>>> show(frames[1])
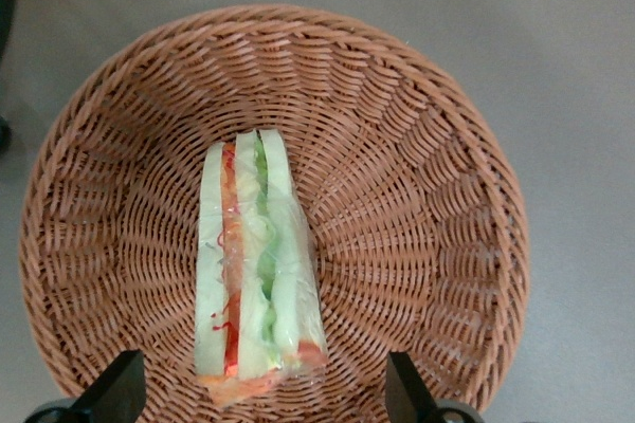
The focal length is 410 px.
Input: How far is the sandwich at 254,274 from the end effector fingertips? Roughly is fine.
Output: approx. 4 cm
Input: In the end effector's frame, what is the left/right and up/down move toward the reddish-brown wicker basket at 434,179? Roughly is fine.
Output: right by 9 cm, up by 7 cm
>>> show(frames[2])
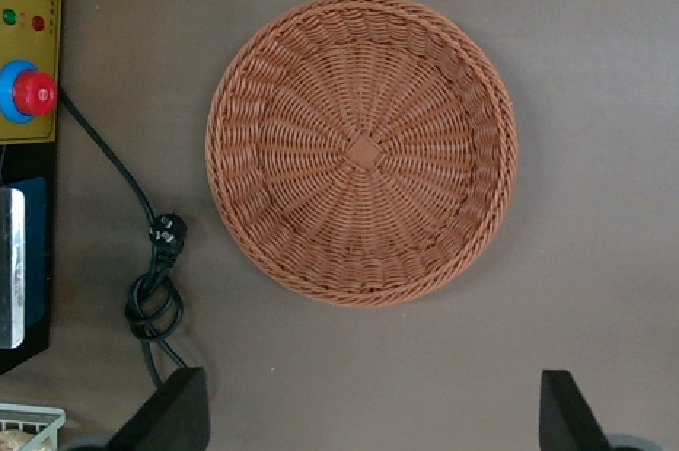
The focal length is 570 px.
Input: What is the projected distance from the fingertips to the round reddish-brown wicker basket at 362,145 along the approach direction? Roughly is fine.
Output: approx. 42 cm
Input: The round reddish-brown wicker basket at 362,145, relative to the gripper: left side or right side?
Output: left
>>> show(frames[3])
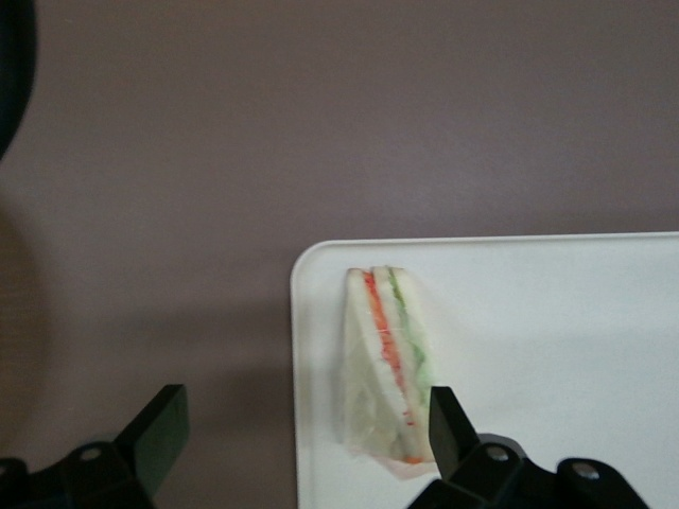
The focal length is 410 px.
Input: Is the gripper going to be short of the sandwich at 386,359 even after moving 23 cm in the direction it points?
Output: no
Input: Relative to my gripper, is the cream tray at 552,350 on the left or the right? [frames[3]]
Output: right
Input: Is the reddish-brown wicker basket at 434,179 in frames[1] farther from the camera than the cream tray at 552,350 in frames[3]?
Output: no
